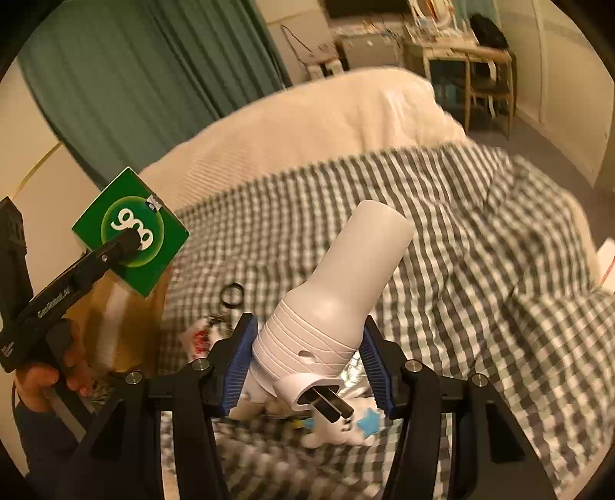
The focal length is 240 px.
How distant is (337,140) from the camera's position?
0.421 metres

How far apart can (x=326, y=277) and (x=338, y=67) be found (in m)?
1.868

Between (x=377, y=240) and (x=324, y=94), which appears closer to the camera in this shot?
(x=377, y=240)

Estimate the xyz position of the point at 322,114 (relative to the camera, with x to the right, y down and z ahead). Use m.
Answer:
(0.033, -0.317, 0.457)

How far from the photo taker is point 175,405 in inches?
2.02

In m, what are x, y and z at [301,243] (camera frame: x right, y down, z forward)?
(-0.008, -0.020, 0.327)

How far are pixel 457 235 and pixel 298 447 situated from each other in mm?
304

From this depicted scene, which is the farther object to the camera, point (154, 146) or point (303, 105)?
point (154, 146)

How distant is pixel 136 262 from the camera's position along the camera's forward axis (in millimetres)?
164

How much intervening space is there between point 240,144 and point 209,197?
0.488ft

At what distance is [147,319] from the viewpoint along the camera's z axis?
30.6 centimetres

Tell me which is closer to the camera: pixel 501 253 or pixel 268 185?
pixel 501 253

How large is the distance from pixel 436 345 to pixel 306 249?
203 mm

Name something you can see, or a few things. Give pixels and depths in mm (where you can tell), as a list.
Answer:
- black ring (232, 295)
- blue star (369, 423): 158 mm
- bedspread (461, 269): 218 mm

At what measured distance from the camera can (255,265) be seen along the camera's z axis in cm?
33.8

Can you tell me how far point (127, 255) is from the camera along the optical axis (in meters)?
0.154

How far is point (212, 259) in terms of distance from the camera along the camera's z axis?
379 millimetres

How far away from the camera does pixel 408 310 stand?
0.772 ft
